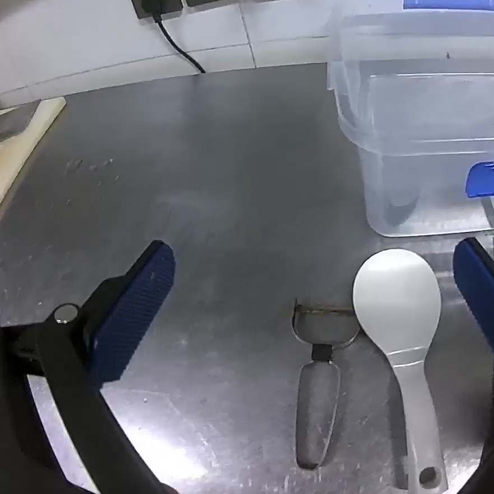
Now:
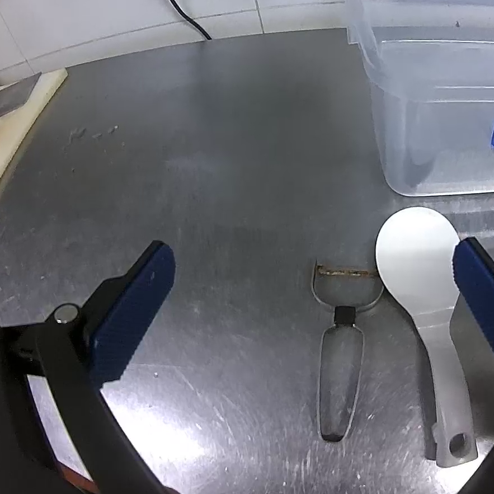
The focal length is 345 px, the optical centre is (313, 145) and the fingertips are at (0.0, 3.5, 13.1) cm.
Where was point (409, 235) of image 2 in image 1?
[386, 278]
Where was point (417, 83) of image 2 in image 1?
[392, 138]
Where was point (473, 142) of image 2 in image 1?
[453, 185]
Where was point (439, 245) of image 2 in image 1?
[416, 287]
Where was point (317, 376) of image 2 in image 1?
[294, 407]
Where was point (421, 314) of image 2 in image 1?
[396, 353]
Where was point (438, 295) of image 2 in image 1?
[413, 334]
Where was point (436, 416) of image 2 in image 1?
[407, 450]
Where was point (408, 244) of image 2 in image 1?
[384, 286]
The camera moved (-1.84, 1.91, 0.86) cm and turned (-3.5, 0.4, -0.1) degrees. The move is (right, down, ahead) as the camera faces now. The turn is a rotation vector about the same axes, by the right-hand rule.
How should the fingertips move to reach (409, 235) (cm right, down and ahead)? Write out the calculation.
Match in image 1: (386, 278)
Lens distortion: large, but it mostly cancels out here
Corrected for the turn = (386, 278) rotated by (3.5, -0.4, 0.1) degrees = (382, 254)
Parallax in x = 382 - 409 = -27 px
Pixels from centre = 382 - 313 = 69 px
Depth = (focal length × move right - pixels from centre × move ahead) / parallax = (345 × (-1.84) - 69 × 0.86) / (-27) = (-634.8 - 59.34) / (-27) = -694.14 / (-27) = 25.7 cm
Right of the camera ≈ 7.6 cm
Down from the camera ≈ 7.1 cm
From the fingertips = (right, down, depth) - fingertips = (7.6, 7.1, 25.7) - (0.0, 3.5, 13.1) = (7.6, 3.6, 12.6) cm
Between the fingers? no
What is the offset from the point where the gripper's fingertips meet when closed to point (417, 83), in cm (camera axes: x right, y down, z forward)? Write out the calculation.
Match in image 1: (392, 138)
Lens distortion: too large to triangulate
Depth by eye ≈ 20.4 cm
Right of the camera ≈ 6.4 cm
Down from the camera ≈ -3.8 cm
From the fingertips = (right, down, depth) - fingertips = (6.4, -3.8, 20.4) - (0.0, 3.5, 13.1) = (6.4, -7.3, 7.3) cm
Between the fingers? no
